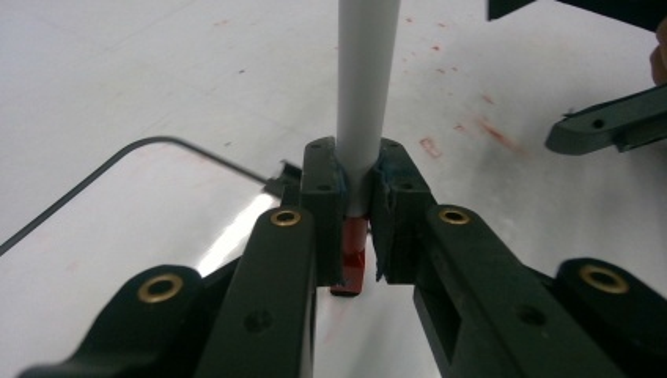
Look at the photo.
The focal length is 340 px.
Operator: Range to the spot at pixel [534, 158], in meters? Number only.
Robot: 0.192
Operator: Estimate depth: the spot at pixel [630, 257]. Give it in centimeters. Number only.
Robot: 15.9
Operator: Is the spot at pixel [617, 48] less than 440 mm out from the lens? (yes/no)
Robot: yes
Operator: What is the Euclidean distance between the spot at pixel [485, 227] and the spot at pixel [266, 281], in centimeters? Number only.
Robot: 4.5
